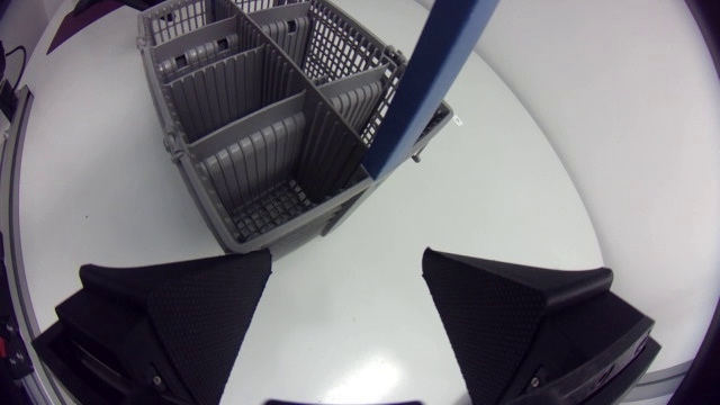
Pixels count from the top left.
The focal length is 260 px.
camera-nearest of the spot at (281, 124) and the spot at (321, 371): The spot at (281, 124)
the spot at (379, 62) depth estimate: 164 mm
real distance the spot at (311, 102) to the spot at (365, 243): 134 mm
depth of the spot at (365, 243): 225 mm
